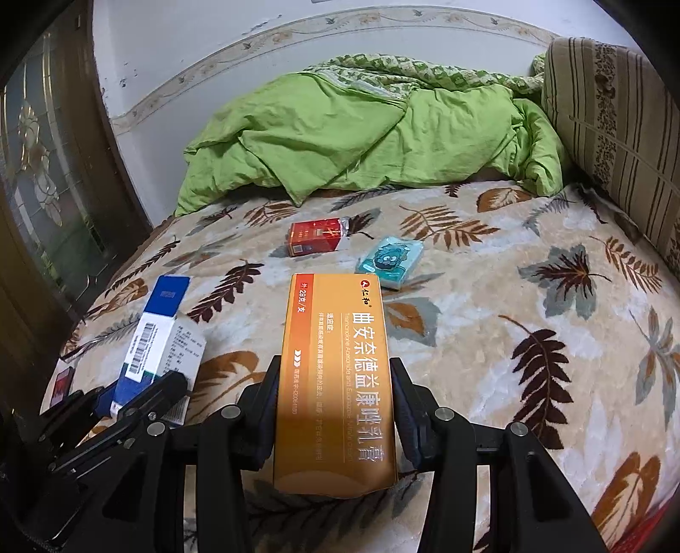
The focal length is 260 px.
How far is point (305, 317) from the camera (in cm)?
11.3
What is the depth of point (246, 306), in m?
0.306
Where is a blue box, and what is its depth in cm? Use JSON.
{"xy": [162, 340], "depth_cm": 13.5}
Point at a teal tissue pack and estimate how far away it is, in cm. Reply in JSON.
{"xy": [389, 257], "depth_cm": 29.4}
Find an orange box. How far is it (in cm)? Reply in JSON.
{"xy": [338, 379], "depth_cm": 9.6}
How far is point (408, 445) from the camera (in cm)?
7.3
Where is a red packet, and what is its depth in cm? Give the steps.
Position in the image: (317, 236)
Edge pixels: (287, 240), (348, 233)
Apparent size = √((348 − 287)² + (240 − 233)²) = 61 px
Physical size ≈ 8.9 cm
Distance from the camera = focal length × physical size / apparent size = 260 × 8.9 / 61 = 37.9 cm
